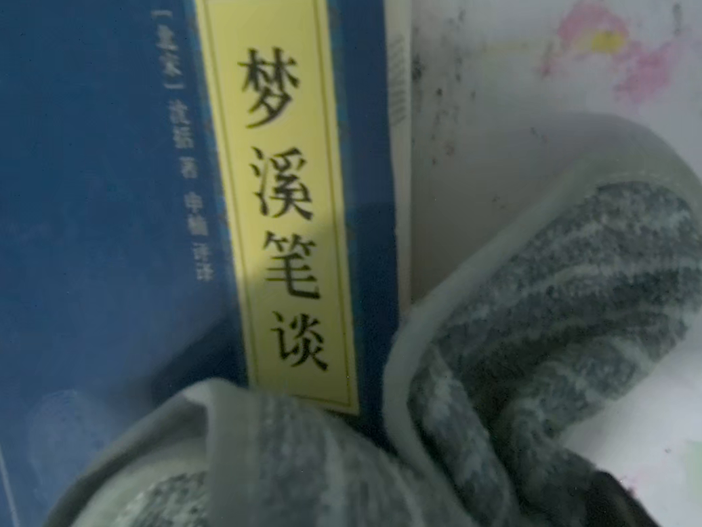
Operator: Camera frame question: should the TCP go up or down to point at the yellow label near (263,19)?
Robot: Up.
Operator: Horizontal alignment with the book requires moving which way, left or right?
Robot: Left.
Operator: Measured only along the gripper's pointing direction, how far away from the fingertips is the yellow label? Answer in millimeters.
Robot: 35mm.
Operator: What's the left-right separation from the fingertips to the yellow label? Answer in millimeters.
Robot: Left by 34mm.
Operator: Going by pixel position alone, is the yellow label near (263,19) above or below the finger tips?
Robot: Above.
